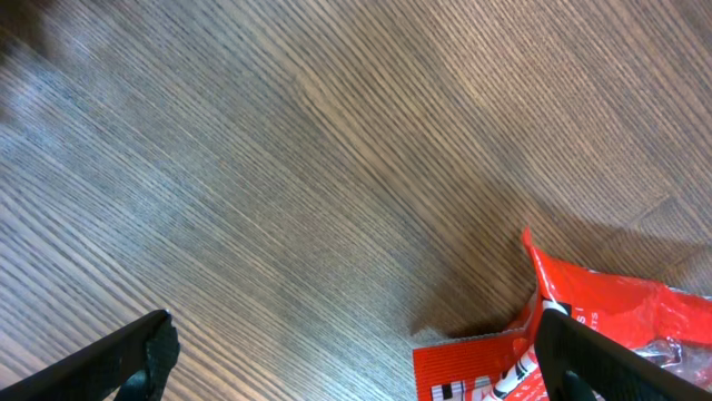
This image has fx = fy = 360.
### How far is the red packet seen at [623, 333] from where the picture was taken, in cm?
15.2 cm

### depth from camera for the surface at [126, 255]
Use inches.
7.0 in

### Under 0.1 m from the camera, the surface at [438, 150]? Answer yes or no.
no

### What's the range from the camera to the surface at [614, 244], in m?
0.184 m

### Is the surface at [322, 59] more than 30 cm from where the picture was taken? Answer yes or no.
no

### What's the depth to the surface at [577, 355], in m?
0.077 m

